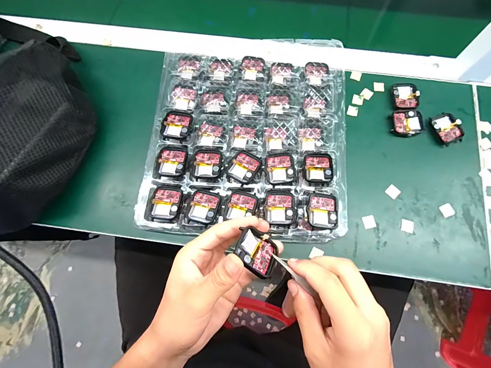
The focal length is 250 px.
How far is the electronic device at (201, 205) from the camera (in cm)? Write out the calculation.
Opposite edges: (208, 191), (199, 223)
Real span ≈ 4.3 cm
Span in the image = √((208 − 199)² + (223 − 191)²) = 33 px
Depth = focal length × real span ÷ span in the image = 250 × 4.3 ÷ 33 = 32.6 cm
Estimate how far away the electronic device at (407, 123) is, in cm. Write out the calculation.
Opposite edges: (392, 124), (423, 124)
Real span ≈ 4.7 cm
Span in the image = 423 − 392 = 31 px
Depth = focal length × real span ÷ span in the image = 250 × 4.7 ÷ 31 = 37.9 cm
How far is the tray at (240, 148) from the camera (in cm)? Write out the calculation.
Opposite edges: (147, 152), (346, 152)
Real span ≈ 27.6 cm
Span in the image = 346 − 147 = 199 px
Depth = focal length × real span ÷ span in the image = 250 × 27.6 ÷ 199 = 34.7 cm
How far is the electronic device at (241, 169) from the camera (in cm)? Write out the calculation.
Opposite edges: (226, 167), (261, 167)
Real span ≈ 4.7 cm
Span in the image = 261 − 226 = 35 px
Depth = focal length × real span ÷ span in the image = 250 × 4.7 ÷ 35 = 33.6 cm
